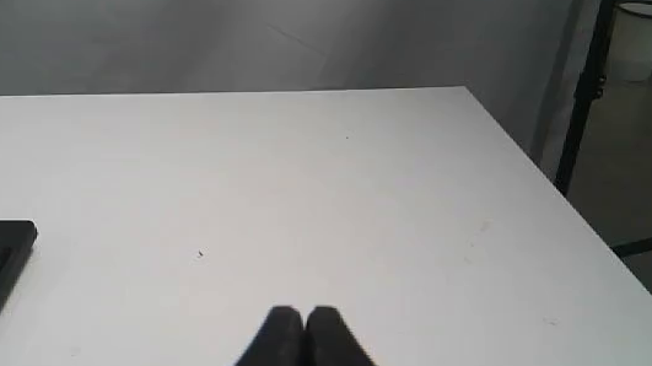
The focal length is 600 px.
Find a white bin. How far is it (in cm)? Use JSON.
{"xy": [647, 35], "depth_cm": 294.8}
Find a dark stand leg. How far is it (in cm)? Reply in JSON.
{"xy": [586, 79], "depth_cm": 92.8}
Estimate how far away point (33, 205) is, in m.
0.473
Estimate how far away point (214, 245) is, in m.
0.433
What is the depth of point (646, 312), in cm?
38.7
